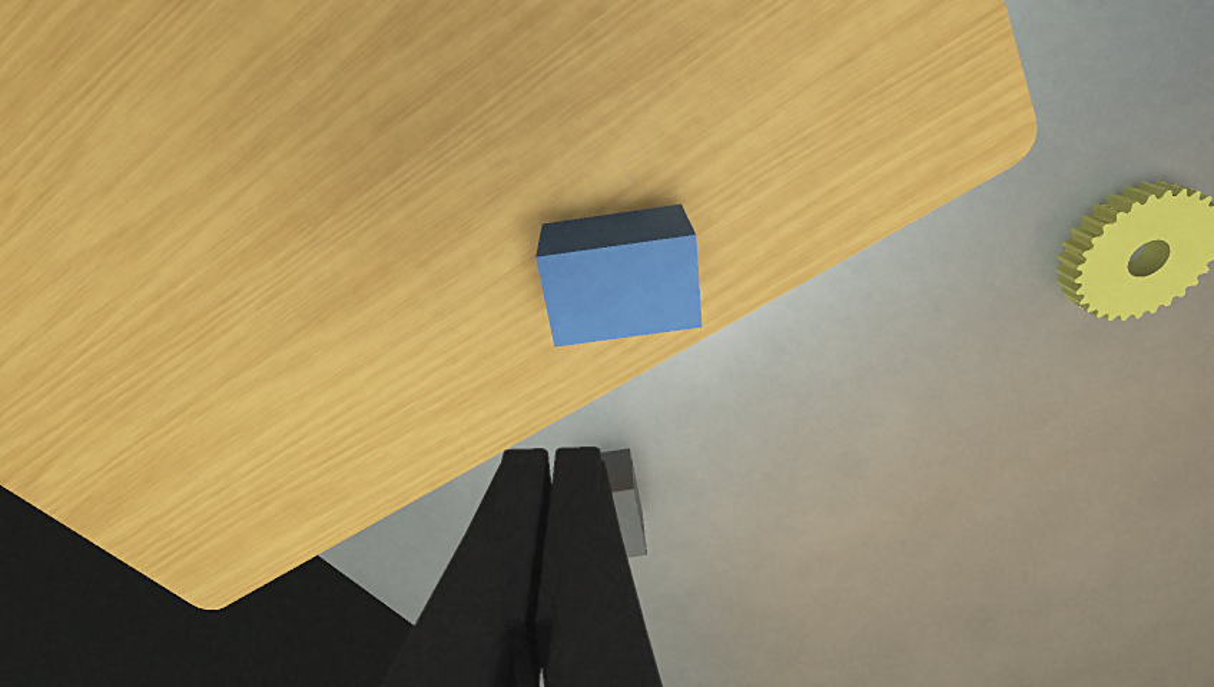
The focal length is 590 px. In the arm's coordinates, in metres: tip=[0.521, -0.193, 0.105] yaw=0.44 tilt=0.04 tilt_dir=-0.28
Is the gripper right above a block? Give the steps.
Block: pixel (620, 275)
Spot straight below the gripper: (572, 216)
Error right in the picture ≈ 0.015 m
Error up in the picture ≈ -0.009 m
Picture right, in the arm's axes = (cos(yaw), sin(yaw)) = (cos(0.44), sin(0.44)) = (0.905, 0.426)
Picture up, in the arm's axes = (-sin(yaw), cos(yaw)) = (-0.426, 0.905)
Move = error right × picture right + error up × picture up = 0.015 × (0.905, 0.426) + (-0.009) × (-0.426, 0.905) = (0.017, -0.002) m
Goal = tip + move = (0.521, -0.193) + (0.017, -0.002) = (0.538, -0.195) m
Distance to move = √(0.017² + (-0.002)²) = 0.017 m
Lined up (within 0.02 m)? 0.017 < 0.02, so yes
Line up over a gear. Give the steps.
Gear: pixel (1160, 261)
Spot straight below the gripper: (572, 216)
Error right in the picture ≈ 0.210 m
Error up in the picture ≈ -0.024 m
Picture right, in the arm's axes = (cos(yaw), sin(yaw)) = (cos(0.44), sin(0.44)) = (0.905, 0.426)
Picture up, in the arm's axes = (-sin(yaw), cos(yaw)) = (-0.426, 0.905)
Move = error right × picture right + error up × picture up = 0.210 × (0.905, 0.426) + (-0.024) × (-0.426, 0.905) = (0.200, 0.068) m
Goal = tip + move = (0.521, -0.193) + (0.200, 0.068) = (0.721, -0.125) m
Distance to move = √(0.200² + 0.068²) = 0.211 m
Lined up before the move (within 0.02 m)? 0.211 ≥ 0.02, so no
